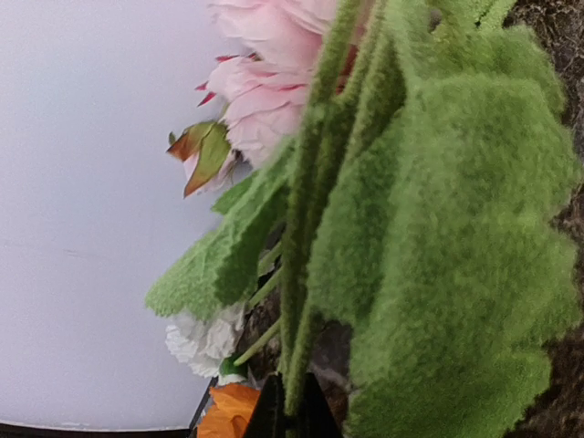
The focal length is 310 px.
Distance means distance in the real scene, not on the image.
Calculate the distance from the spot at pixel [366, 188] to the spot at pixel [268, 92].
approx. 2.0 in
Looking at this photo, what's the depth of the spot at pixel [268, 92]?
approx. 3.7 in
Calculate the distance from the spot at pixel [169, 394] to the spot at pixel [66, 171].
approx. 10.4 in
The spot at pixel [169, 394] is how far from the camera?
approx. 11.2 in
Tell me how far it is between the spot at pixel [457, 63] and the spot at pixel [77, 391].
approx. 14.6 in
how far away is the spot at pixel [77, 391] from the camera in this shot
approx. 9.3 in
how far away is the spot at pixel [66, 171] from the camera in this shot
approx. 4.9 in
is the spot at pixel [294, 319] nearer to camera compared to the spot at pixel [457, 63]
no
